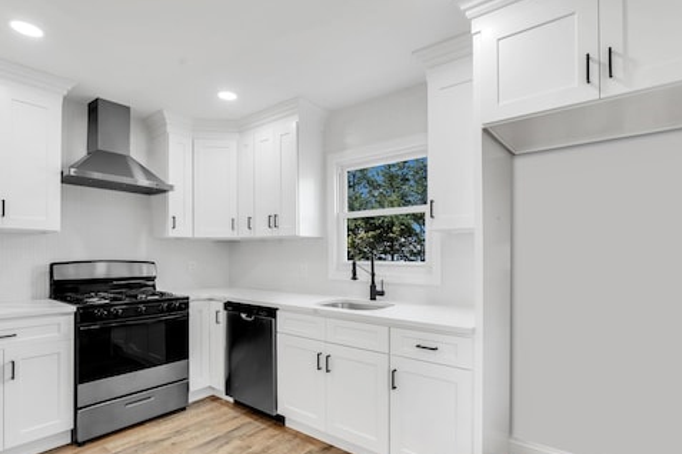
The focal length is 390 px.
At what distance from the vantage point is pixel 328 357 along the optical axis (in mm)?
2539

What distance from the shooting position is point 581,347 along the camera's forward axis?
2190 millimetres

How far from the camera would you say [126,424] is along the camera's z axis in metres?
2.78

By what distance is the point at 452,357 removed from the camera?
2.01 meters

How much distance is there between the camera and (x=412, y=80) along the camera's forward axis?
117 inches

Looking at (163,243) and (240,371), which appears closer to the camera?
(240,371)

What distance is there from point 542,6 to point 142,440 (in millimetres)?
3500

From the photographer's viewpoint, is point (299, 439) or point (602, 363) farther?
point (299, 439)

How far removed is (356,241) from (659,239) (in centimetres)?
208

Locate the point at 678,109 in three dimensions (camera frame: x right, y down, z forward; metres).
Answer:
(1.51, -0.52, 1.77)

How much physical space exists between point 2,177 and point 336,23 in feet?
7.95

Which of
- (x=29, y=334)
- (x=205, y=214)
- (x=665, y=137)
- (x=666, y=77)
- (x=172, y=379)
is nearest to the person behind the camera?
(x=666, y=77)

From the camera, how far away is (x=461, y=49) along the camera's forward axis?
2.38 metres

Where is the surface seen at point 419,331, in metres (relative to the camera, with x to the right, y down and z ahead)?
(0.45, 0.60, 2.14)

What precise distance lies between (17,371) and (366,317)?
7.30 feet

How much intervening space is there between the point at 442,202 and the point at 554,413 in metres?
1.44

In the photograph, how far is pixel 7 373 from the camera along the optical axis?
2.34m

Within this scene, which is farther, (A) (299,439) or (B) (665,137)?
(A) (299,439)

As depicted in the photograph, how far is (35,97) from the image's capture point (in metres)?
2.82

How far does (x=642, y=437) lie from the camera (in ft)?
6.43

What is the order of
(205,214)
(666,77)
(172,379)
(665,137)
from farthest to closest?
(205,214) → (172,379) → (665,137) → (666,77)

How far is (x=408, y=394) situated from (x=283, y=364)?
1.05 m

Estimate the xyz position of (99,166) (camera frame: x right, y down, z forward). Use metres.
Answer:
(-1.87, -0.46, 3.06)
